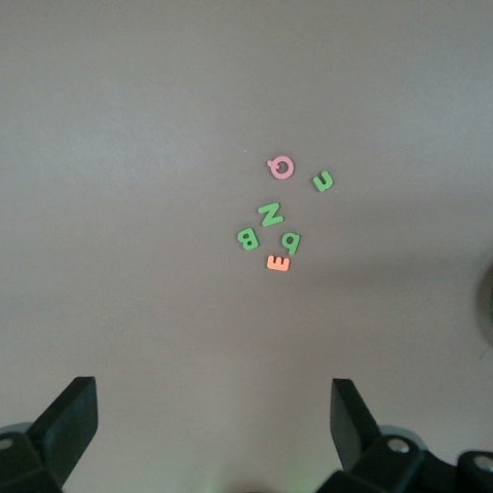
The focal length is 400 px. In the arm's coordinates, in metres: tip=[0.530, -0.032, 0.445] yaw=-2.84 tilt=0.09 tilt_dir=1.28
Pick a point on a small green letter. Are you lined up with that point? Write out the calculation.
Small green letter: pixel (248, 238)
Where the gripper would land: (246, 244)
Gap right in the picture ≈ 0.002 m
Gap up in the picture ≈ 0.009 m
Picture right, in the arm's axes = (cos(yaw), sin(yaw)) = (cos(-2.84), sin(-2.84)) = (-0.955, -0.297)
Picture up, in the arm's axes = (-sin(yaw), cos(yaw)) = (0.297, -0.955)
Move = gap right * picture right + gap up * picture up = 0.002 * (-0.955, -0.297) + 0.009 * (0.297, -0.955) = (0.001, -0.009) m
Goal = tip + move = (0.530, -0.032) + (0.001, -0.009) = (0.531, -0.041) m
Length of the move = sqrt(0.001^2 + (-0.009)^2) = 0.009 m
Lined up (within 0.02 m)? 0.009 < 0.02, so yes
